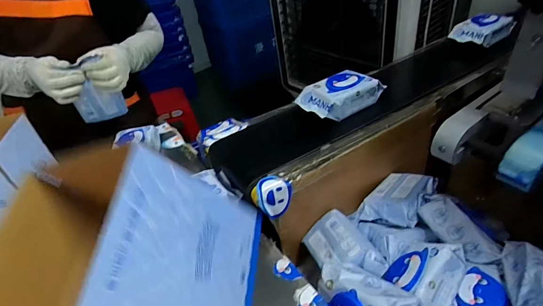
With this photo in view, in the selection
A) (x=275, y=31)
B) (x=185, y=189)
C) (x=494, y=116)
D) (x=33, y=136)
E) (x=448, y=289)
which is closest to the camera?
(x=185, y=189)

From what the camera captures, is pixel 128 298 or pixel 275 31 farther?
pixel 275 31

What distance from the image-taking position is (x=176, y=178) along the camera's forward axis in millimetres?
308

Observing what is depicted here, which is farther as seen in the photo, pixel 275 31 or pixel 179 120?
pixel 179 120

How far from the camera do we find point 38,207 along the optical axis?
358mm

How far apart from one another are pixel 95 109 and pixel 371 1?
1198mm

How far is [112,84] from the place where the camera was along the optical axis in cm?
83.5

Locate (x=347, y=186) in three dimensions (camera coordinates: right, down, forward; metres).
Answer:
(0.263, 0.116, 1.114)

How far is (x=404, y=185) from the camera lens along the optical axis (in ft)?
2.81

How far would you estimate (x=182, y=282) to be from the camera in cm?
29.3

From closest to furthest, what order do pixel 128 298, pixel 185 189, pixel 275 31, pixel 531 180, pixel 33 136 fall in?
1. pixel 128 298
2. pixel 185 189
3. pixel 531 180
4. pixel 33 136
5. pixel 275 31

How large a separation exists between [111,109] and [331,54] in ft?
3.63

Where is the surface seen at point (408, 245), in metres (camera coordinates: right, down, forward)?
(0.290, 0.197, 0.689)

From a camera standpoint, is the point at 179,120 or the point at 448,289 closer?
the point at 448,289

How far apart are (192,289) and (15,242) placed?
0.20 metres

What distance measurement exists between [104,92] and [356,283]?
2.489 ft

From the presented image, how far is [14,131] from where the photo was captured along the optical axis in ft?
2.45

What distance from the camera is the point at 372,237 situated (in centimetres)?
74.6

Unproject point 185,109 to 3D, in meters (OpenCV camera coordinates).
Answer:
(-0.565, -0.282, 2.122)

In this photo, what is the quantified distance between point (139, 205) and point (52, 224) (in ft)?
0.56

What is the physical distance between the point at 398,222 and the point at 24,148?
2.925ft

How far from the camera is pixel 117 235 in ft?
0.80

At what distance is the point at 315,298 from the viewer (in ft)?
1.87
